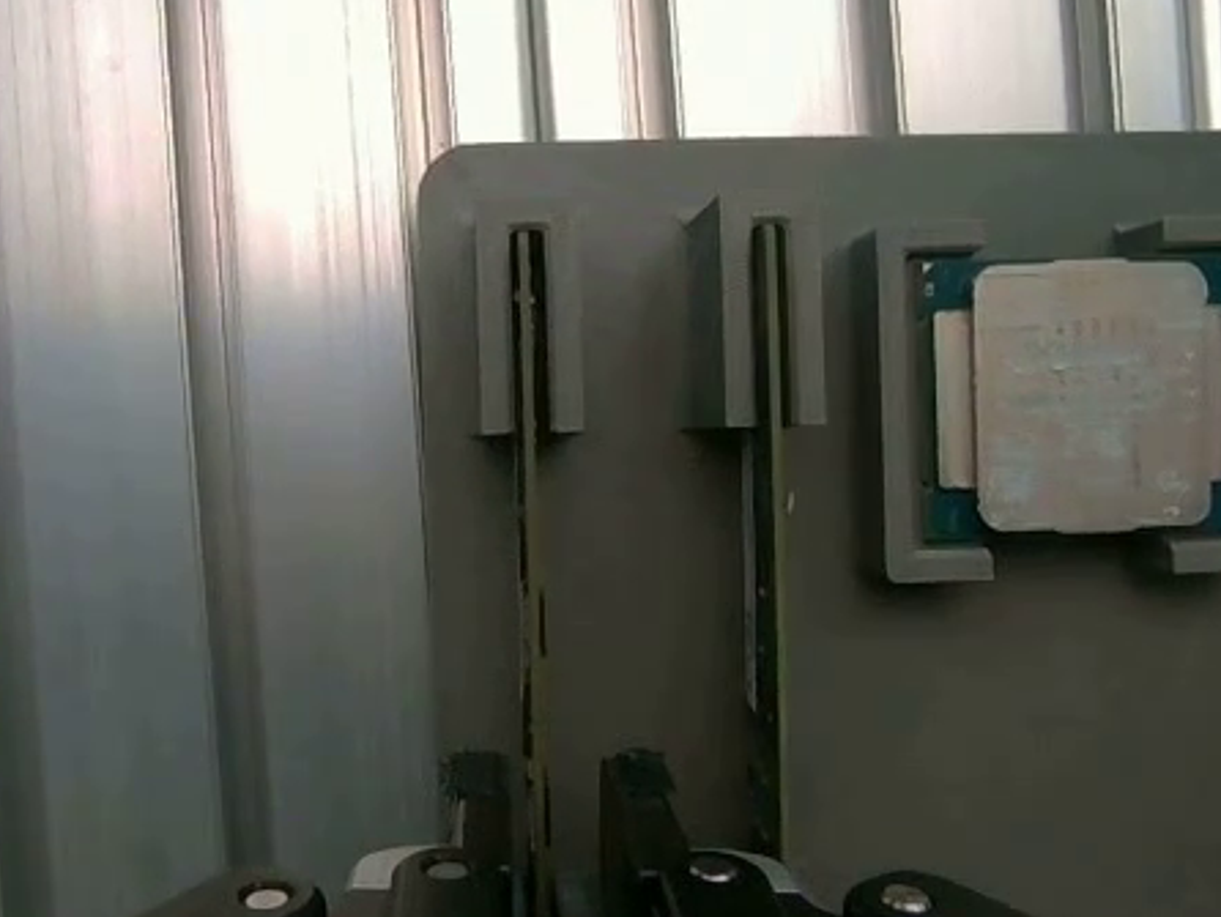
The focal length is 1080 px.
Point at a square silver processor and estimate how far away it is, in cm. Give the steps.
Position in the image: (1090, 425)
Endpoints: (1082, 261), (1082, 532)
Size in the image = 532 - 261 = 271 px
Actual size ≈ 4.3 cm
Depth = focal length * actual size / size in the image = 1080 * 4.3 / 271 = 17.1 cm
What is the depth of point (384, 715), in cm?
18.6
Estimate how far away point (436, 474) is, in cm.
18.4
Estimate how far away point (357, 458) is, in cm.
18.7
